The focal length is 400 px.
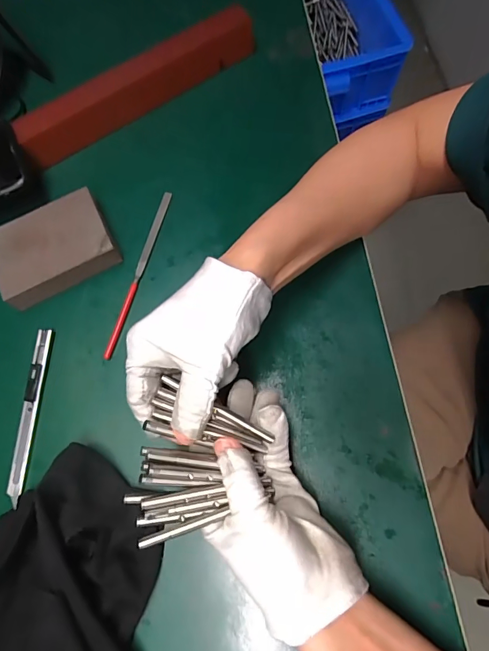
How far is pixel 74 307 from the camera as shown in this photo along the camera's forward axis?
337mm

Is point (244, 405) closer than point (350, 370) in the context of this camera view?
Yes

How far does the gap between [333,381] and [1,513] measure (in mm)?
267

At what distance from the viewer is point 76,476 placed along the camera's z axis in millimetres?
273

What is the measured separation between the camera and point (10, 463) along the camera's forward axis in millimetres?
307

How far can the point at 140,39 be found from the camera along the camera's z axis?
1.441ft

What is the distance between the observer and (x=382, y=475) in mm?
287

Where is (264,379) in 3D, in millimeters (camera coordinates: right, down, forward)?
(16, 42, 312)

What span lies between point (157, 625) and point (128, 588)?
3.7cm

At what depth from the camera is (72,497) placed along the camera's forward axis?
267 millimetres

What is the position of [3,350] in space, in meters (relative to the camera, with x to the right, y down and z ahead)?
(-0.201, 0.021, 0.335)

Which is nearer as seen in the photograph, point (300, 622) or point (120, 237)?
point (300, 622)

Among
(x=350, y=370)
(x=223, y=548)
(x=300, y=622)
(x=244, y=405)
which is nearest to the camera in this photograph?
(x=300, y=622)

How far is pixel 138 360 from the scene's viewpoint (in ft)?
0.77

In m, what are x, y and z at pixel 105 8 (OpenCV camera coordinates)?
(-0.143, -0.326, 0.412)

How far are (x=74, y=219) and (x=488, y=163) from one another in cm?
31.1

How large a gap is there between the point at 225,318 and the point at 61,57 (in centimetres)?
37.3

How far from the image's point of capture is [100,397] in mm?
316

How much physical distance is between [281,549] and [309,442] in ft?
0.31

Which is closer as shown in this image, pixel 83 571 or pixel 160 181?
pixel 83 571

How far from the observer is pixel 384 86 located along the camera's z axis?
0.63 m

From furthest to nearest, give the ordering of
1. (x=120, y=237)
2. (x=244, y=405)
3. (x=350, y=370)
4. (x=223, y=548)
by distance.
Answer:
(x=120, y=237) > (x=350, y=370) > (x=244, y=405) > (x=223, y=548)

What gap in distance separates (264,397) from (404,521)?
13.4 cm
